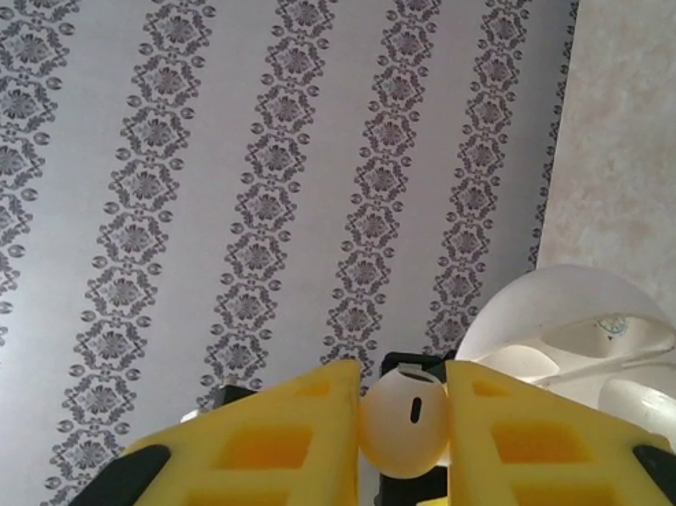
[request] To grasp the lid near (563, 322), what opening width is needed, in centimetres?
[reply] 2.0cm, roughly.
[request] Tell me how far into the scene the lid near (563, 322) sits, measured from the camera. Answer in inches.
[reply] Approximately 3.7in.
